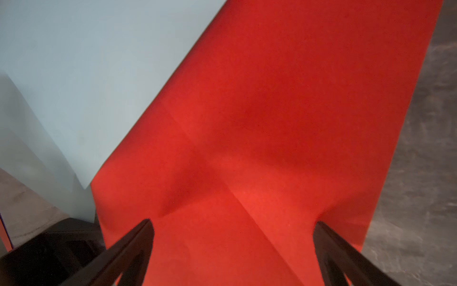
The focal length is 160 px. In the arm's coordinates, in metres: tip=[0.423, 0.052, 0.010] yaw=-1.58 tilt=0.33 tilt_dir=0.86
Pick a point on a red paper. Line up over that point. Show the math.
Red paper: at (257, 149)
Going straight down, the gripper lands at: (233, 228)
Error right in the picture ≈ 0.013 m
Error up in the picture ≈ 0.048 m
Picture right, in the arm's axes = (cos(yaw), sin(yaw)) = (cos(-1.58), sin(-1.58)) = (-0.009, -1.000)
Picture up, in the arm's axes = (-sin(yaw), cos(yaw)) = (1.000, -0.009)
Move = error right · picture right + error up · picture up = 0.013 · (-0.009, -1.000) + 0.048 · (1.000, -0.009) = (0.048, -0.013) m
New position = tip + move = (0.423, 0.052) + (0.048, -0.013) = (0.471, 0.039) m
Length of the move = √(0.048² + (-0.013)²) = 0.050 m
Lined up already (within 0.02 m)? 0.050 ≥ 0.02, so no
